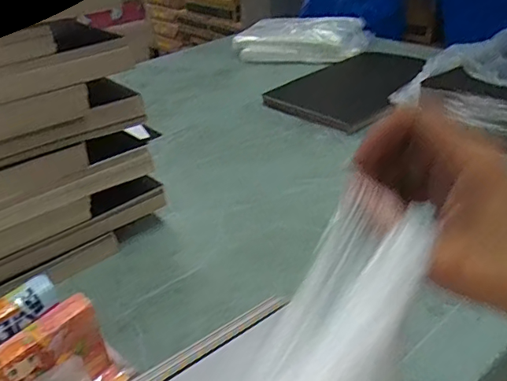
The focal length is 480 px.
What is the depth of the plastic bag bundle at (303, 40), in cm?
133.8
